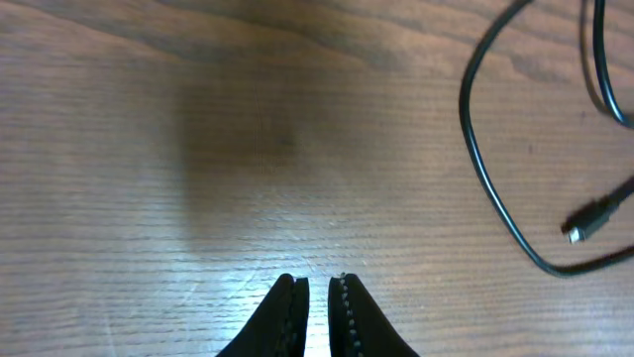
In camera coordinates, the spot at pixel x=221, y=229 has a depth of 6 in.
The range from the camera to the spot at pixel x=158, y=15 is 5 in.
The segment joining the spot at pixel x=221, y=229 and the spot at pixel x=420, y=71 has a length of 5 in.
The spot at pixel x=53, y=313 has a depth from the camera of 5 in.
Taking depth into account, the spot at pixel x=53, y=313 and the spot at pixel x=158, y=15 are 5 in apart.
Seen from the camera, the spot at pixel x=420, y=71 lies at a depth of 6 in.
